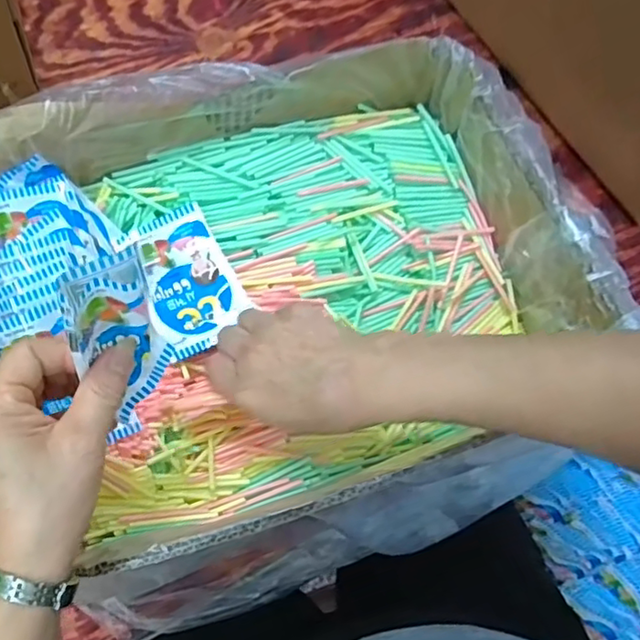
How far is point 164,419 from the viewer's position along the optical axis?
417 mm

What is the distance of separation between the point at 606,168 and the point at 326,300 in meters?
0.346

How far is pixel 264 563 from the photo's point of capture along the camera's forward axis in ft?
1.484

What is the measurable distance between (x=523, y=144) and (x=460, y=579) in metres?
0.379

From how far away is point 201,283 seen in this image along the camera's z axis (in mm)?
447

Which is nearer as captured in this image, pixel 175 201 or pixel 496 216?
pixel 175 201

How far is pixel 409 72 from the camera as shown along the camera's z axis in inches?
19.73

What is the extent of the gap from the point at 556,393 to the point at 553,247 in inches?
6.51

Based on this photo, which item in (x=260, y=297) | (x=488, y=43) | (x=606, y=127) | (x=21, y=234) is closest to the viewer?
(x=21, y=234)

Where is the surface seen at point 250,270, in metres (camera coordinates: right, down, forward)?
(-0.055, -0.037, 0.465)

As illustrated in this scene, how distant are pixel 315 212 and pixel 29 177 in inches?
8.53

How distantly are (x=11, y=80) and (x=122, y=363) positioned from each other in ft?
1.307

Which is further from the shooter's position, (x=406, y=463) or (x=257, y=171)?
(x=257, y=171)

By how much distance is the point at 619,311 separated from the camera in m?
0.436

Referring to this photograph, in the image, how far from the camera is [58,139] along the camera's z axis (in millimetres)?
404

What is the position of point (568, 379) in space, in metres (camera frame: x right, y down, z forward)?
(0.118, 0.031, 0.322)

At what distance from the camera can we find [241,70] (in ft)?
1.466

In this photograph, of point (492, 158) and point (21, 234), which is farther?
point (492, 158)

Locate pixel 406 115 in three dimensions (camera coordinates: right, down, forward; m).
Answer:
(0.065, -0.164, 0.533)

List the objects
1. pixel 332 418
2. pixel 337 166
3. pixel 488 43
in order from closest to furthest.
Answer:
pixel 332 418 → pixel 337 166 → pixel 488 43

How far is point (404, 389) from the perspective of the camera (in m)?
0.341

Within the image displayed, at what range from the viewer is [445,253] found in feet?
1.690

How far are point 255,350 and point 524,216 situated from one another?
0.235 m
